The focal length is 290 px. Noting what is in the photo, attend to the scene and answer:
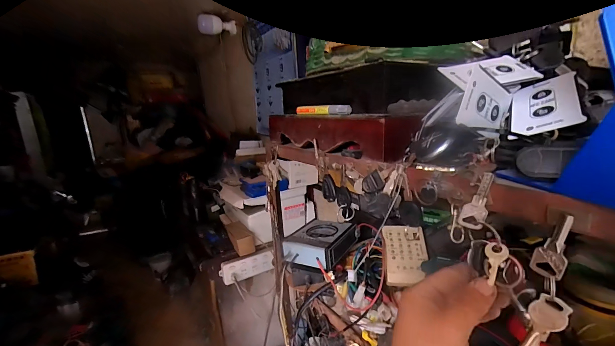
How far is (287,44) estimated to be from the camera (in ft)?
3.822

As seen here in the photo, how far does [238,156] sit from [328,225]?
0.947m

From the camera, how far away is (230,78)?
173.9 cm

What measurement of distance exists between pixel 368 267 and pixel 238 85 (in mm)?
1481

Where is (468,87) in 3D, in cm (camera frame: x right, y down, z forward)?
(14.0, -7.4, 25.5)

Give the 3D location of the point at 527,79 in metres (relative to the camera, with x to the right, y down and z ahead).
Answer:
(0.220, -0.093, 0.293)

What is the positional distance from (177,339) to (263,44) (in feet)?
4.966

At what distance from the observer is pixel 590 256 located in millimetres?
411

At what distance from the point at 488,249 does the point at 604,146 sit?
0.111 meters

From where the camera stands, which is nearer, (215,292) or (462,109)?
(462,109)

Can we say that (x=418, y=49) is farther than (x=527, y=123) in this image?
Yes

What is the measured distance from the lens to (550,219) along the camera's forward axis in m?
0.215

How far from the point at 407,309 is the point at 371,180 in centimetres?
14.9

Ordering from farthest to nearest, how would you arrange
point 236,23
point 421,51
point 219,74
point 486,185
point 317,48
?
1. point 219,74
2. point 236,23
3. point 317,48
4. point 421,51
5. point 486,185

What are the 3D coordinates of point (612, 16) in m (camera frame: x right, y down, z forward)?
(0.183, -0.094, 0.177)

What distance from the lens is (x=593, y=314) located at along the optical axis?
0.372m

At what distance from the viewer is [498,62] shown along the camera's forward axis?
0.317 m

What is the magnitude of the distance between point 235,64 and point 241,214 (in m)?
0.949

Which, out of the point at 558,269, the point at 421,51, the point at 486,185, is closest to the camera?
the point at 558,269

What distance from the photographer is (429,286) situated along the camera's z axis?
10.51 inches

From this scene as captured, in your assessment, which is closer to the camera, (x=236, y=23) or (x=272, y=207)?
(x=272, y=207)

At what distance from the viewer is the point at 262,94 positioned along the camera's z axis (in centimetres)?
147.3

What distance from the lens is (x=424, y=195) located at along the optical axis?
30.1 cm
